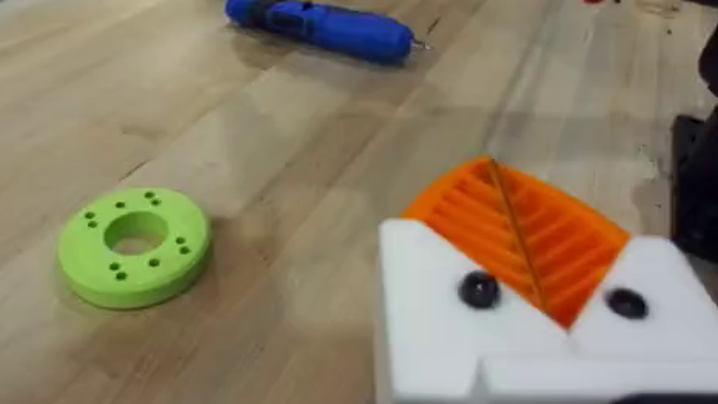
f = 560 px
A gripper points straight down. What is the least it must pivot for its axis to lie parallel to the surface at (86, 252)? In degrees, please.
85
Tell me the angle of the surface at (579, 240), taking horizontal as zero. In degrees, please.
11
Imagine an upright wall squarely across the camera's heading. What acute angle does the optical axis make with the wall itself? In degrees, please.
48
